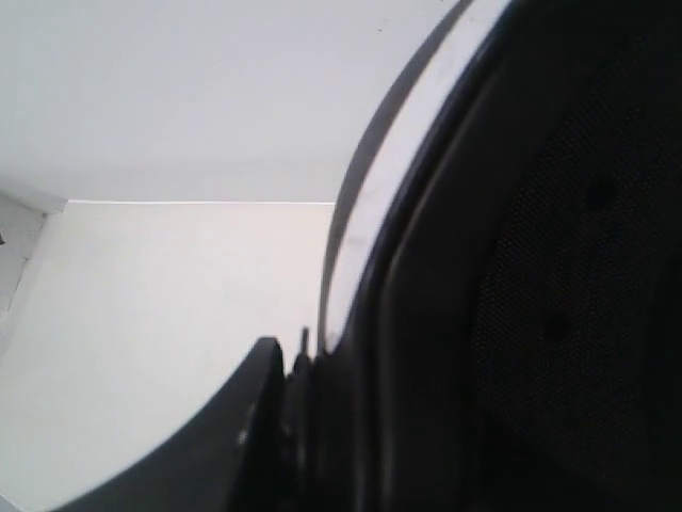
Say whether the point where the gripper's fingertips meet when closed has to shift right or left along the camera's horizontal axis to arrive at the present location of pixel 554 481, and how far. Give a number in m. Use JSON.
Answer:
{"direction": "right", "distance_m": 0.027}

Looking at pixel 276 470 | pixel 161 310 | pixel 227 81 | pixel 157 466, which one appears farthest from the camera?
pixel 161 310

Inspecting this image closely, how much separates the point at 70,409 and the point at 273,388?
5.385ft

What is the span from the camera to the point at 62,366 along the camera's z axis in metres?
1.596

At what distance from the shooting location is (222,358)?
1.208 meters

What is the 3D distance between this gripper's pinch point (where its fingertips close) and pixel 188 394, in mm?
1214

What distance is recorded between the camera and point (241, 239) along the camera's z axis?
1.305 m

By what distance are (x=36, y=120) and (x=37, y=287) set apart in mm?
940

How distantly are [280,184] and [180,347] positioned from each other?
1.613ft

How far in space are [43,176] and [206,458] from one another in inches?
69.49

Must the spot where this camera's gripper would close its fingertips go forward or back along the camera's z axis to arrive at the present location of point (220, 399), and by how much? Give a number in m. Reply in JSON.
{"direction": "back", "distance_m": 0.031}

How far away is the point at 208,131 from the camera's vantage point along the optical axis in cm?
99.7

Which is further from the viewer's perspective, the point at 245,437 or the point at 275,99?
the point at 275,99

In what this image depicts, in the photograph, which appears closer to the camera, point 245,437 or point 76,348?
point 245,437

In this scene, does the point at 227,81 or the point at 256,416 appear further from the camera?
the point at 227,81

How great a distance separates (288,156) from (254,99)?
183 mm

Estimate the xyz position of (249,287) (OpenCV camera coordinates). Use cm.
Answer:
(-21.1, 12.5, 123.5)

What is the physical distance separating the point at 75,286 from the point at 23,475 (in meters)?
0.559

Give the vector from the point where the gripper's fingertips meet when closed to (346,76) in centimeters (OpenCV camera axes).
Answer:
(1.0, -24.5, 58.9)

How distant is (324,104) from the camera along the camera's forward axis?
79.2 centimetres

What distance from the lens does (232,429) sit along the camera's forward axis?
7.9 centimetres

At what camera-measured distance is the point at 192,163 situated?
1.180m

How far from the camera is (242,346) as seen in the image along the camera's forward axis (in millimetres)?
1186

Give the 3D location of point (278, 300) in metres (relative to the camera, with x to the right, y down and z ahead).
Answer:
(-0.136, 0.147, 1.171)

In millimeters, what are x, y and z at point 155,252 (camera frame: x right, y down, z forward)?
(-527, 52, 1507)

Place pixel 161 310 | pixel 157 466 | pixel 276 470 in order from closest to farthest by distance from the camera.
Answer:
pixel 157 466 → pixel 276 470 → pixel 161 310

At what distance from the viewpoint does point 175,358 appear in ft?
4.269
